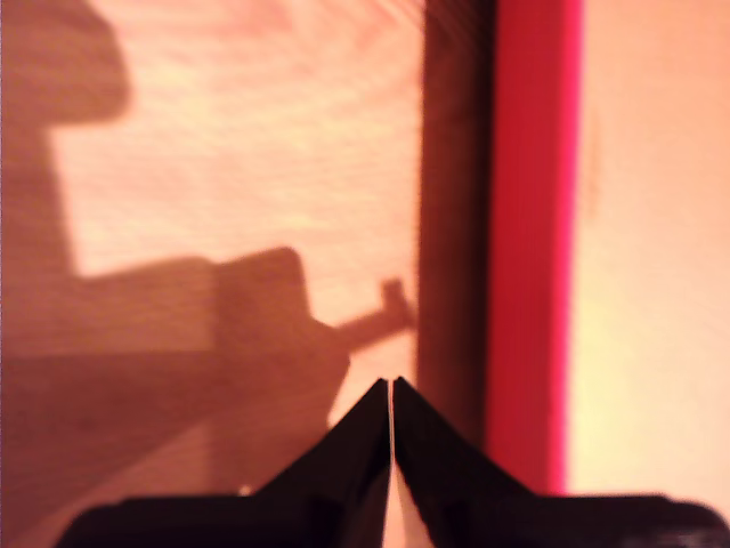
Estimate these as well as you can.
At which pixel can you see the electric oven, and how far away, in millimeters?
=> no electric oven visible
Locate a wooden counter with one point.
=> (228, 172)
